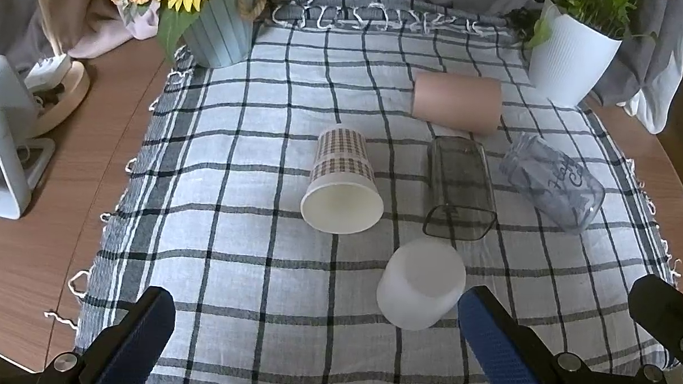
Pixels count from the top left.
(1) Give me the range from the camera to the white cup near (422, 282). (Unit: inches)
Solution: 9 in, roughly.
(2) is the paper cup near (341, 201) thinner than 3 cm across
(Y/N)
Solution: N
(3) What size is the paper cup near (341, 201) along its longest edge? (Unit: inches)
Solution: That's around 4 in.
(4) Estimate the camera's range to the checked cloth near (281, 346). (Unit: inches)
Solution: The checked cloth near (281, 346) sits about 11 in away.
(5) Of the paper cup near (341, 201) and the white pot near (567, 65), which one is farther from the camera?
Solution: The white pot, it's more distant.
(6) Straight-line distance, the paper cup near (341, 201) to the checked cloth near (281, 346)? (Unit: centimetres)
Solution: That's roughly 14 cm.
